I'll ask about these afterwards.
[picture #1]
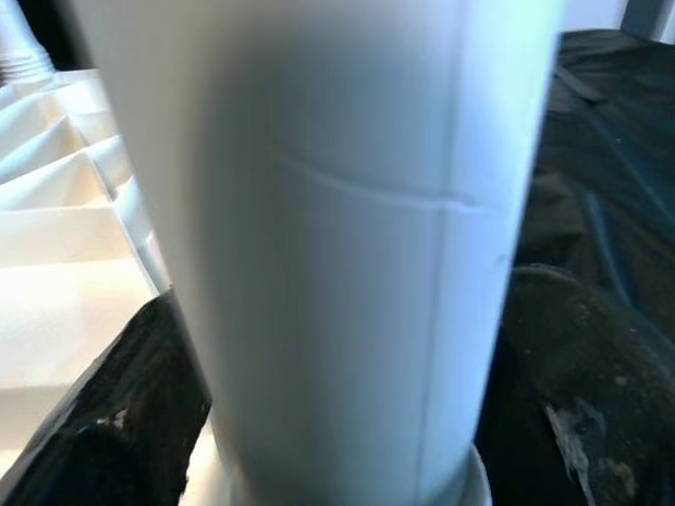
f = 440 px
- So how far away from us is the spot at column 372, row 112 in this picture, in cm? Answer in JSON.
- {"result_cm": 4.1}
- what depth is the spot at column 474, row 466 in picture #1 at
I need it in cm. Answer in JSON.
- {"result_cm": 7.0}
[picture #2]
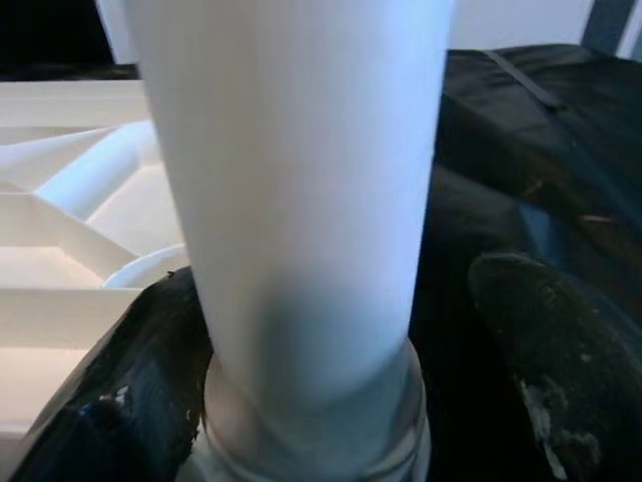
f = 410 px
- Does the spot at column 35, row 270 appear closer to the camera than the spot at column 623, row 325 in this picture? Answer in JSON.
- {"result": false}
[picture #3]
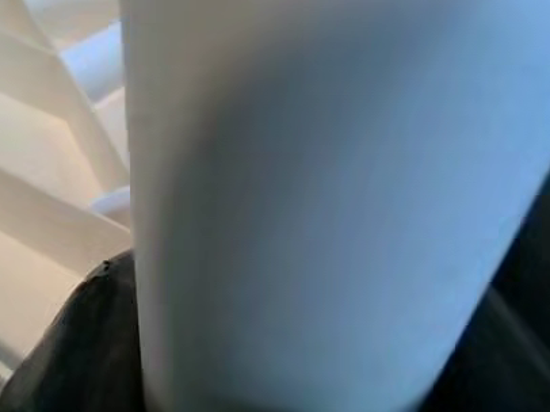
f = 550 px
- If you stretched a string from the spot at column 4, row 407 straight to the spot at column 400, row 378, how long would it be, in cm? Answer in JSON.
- {"result_cm": 4.3}
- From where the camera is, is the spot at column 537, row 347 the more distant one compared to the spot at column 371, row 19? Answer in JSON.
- {"result": true}
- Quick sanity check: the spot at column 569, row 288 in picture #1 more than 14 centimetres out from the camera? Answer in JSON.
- {"result": false}
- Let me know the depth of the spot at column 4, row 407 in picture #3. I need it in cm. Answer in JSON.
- {"result_cm": 5.7}
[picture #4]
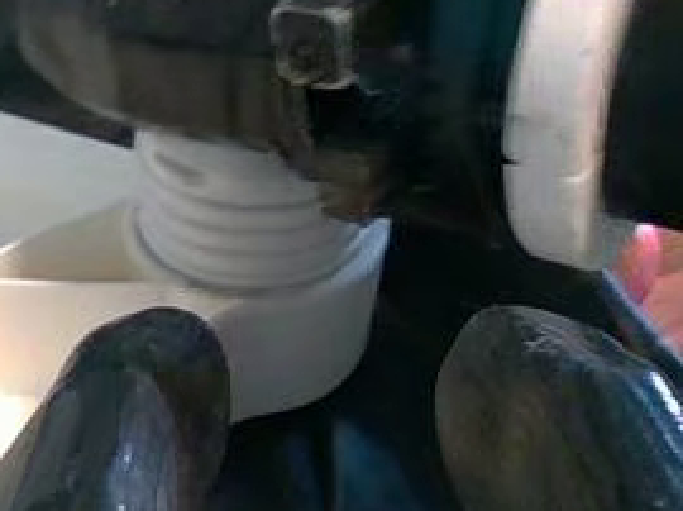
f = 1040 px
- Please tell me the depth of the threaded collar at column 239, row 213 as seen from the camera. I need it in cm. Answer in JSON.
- {"result_cm": 17.2}
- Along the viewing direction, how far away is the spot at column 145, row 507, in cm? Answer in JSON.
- {"result_cm": 6.7}
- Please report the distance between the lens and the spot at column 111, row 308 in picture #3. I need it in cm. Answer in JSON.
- {"result_cm": 6.4}
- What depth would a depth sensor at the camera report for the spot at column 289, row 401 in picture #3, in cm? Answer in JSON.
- {"result_cm": 5.4}
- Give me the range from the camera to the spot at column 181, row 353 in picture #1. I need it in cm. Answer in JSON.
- {"result_cm": 6.7}
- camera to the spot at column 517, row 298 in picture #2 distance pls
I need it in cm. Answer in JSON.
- {"result_cm": 7.3}
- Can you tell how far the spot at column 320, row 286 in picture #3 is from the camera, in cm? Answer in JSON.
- {"result_cm": 5.0}
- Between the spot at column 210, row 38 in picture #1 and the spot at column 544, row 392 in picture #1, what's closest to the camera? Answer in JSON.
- {"result": "spot at column 210, row 38 in picture #1"}
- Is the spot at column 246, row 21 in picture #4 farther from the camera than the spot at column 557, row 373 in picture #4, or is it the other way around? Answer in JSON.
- {"result": "spot at column 246, row 21 in picture #4"}
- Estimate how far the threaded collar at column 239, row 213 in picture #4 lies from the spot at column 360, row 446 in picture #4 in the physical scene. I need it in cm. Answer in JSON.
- {"result_cm": 5.6}
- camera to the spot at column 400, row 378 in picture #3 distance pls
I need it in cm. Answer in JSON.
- {"result_cm": 5.6}
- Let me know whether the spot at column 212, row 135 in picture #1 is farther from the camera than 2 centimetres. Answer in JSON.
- {"result": true}
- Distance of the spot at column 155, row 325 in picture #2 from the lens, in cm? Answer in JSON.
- {"result_cm": 6.5}
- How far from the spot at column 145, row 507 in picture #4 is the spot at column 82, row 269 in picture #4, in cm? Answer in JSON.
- {"result_cm": 13.3}
